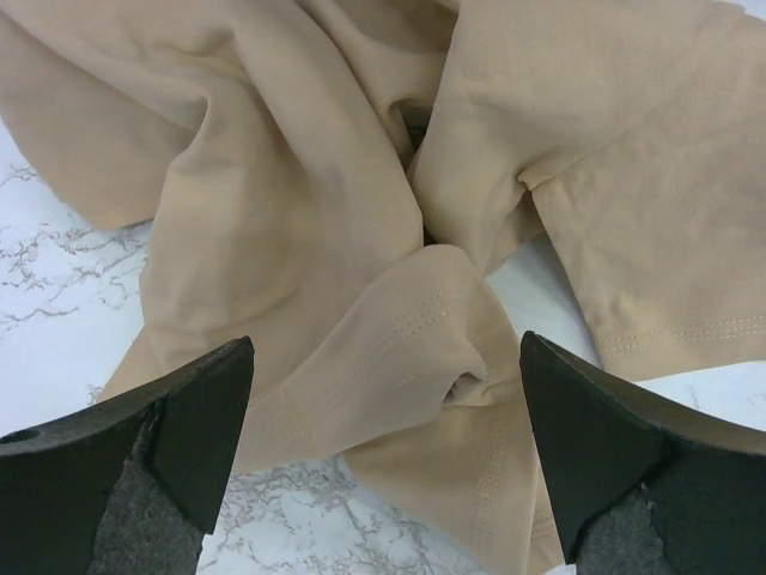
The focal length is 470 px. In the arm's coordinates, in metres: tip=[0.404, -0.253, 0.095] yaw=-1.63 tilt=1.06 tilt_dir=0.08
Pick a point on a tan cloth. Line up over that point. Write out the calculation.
Tan cloth: at (235, 122)
Spot straight below the gripper: (388, 348)
Error right in the image ≈ -0.057 m
Error up in the image ≈ 0.084 m
Image right, in the arm's axes = (cos(yaw), sin(yaw)) = (cos(-1.63), sin(-1.63)) = (-0.059, -0.998)
Image up, in the arm's axes = (-sin(yaw), cos(yaw)) = (0.998, -0.059)
Move = error right × image right + error up × image up = -0.057 × (-0.059, -0.998) + 0.084 × (0.998, -0.059) = (0.087, 0.052) m
New position = tip + move = (0.404, -0.253) + (0.087, 0.052) = (0.491, -0.201) m
Length of the move = √(0.087² + 0.052²) = 0.101 m
Lined up already (within 0.02 m)? 0.101 ≥ 0.02, so no
